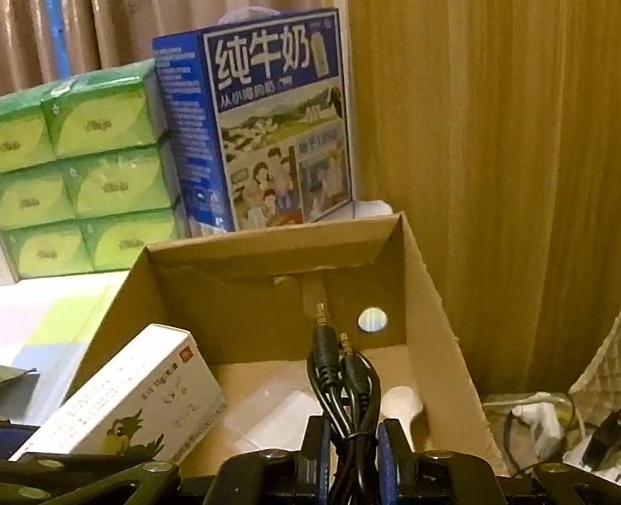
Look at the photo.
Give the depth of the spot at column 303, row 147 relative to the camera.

663 mm.

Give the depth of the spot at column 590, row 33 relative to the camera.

638 mm.

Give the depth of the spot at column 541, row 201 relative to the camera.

764 mm.

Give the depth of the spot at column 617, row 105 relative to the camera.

688 mm.

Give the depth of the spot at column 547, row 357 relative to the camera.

912 mm.

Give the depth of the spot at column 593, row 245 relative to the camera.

801 mm.

